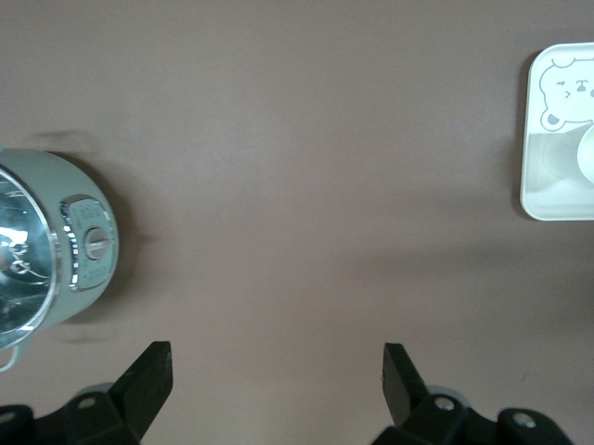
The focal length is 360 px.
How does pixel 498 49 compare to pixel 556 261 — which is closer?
pixel 498 49

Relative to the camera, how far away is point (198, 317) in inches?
21.49

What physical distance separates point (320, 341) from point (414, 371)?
0.429 meters

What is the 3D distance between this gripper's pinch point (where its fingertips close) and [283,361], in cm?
40.8

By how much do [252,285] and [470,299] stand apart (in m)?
0.313

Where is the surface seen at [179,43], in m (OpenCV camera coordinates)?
(-0.164, -0.251, 0.487)

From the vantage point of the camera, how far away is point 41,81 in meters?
0.509

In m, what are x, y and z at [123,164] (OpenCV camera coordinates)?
(-0.255, -0.090, 0.519)

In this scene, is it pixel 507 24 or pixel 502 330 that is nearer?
pixel 507 24

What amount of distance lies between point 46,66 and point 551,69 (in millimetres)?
682

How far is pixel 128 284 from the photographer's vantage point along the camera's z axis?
1.793 feet

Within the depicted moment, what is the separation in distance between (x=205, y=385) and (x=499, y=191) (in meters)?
0.520

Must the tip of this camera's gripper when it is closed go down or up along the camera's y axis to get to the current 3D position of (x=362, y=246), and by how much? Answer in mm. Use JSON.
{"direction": "up", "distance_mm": 35}

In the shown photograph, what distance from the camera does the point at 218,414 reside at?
0.568 metres

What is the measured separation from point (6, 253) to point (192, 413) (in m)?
0.355

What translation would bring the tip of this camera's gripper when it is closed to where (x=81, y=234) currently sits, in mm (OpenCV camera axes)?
(-252, -53, 264)

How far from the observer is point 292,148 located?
0.497m

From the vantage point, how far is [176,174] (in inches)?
20.28

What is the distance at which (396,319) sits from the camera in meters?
0.523

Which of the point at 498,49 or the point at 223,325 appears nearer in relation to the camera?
the point at 498,49

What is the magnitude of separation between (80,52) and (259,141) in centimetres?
28.1

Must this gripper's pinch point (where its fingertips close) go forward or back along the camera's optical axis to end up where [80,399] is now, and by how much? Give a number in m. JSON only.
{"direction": "back", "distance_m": 0.059}

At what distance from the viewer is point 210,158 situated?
50.8cm

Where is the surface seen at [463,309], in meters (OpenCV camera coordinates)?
(0.234, 0.119, 0.513)

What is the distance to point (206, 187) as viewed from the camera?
51.5 cm
